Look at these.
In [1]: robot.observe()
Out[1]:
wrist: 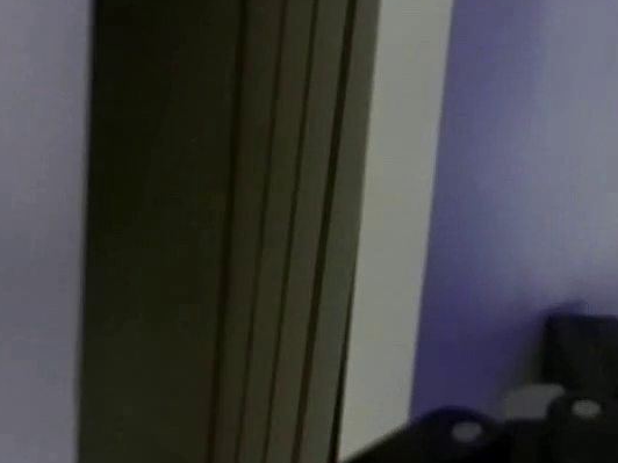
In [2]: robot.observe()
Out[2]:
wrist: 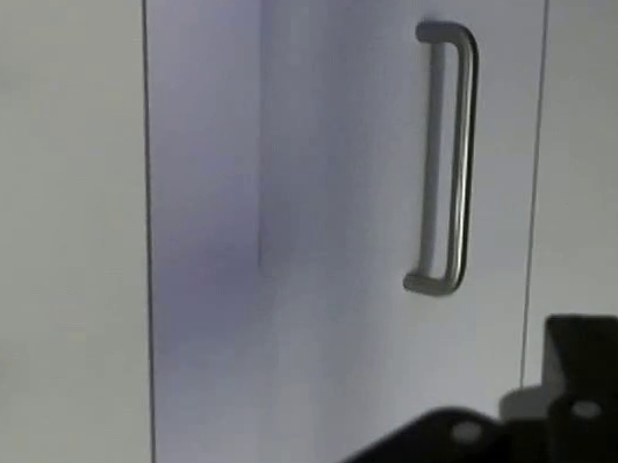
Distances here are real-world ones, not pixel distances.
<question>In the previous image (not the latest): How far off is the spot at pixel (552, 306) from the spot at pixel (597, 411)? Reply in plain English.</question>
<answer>Straight-line distance, the spot at pixel (597, 411) to the spot at pixel (552, 306): 51 millimeters.</answer>
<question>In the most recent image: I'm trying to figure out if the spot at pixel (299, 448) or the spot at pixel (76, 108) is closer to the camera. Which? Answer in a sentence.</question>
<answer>Of the spot at pixel (76, 108) and the spot at pixel (299, 448), the one nearer the lens is the spot at pixel (76, 108).</answer>
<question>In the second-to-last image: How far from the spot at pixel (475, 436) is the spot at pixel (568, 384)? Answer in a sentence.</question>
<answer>distance from the spot at pixel (568, 384) to the spot at pixel (475, 436) is roughly 29 millimeters</answer>
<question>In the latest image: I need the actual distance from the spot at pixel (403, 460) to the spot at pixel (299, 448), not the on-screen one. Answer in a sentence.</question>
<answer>The segment joining the spot at pixel (403, 460) and the spot at pixel (299, 448) has a length of 232 millimeters.</answer>
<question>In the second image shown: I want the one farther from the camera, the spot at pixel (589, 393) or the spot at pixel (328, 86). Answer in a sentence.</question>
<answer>Comparing how far the spot at pixel (589, 393) and the spot at pixel (328, 86) are from the camera, the farther is the spot at pixel (328, 86).</answer>
